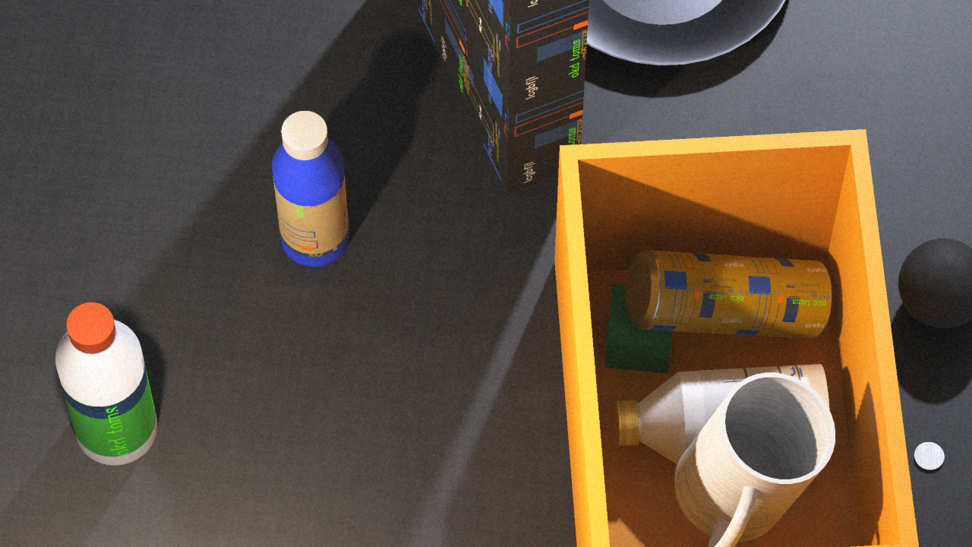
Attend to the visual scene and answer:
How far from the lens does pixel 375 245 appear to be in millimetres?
2297

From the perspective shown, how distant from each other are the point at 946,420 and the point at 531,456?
28.4 centimetres

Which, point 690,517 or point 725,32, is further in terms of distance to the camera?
point 725,32

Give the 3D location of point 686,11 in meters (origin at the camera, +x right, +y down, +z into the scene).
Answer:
(0.145, -0.189, 2.375)

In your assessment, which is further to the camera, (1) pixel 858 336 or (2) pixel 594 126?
(2) pixel 594 126

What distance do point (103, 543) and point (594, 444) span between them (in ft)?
1.20

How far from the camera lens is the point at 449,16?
7.480 ft

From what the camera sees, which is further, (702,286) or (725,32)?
(725,32)

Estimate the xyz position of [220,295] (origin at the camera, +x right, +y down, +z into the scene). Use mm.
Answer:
(-184, 15, 2280)

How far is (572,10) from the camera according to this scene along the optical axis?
2.12 m

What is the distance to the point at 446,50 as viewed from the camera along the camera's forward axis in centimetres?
233.5

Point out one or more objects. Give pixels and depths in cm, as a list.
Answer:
- mug (768, 442): 215.4 cm
- can (729, 295): 218.6 cm

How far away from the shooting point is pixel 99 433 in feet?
7.14

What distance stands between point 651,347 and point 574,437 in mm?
100

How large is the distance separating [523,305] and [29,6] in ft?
1.41

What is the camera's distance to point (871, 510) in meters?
2.14

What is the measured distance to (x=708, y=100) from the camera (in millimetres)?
2348

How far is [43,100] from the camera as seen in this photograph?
92.41 inches
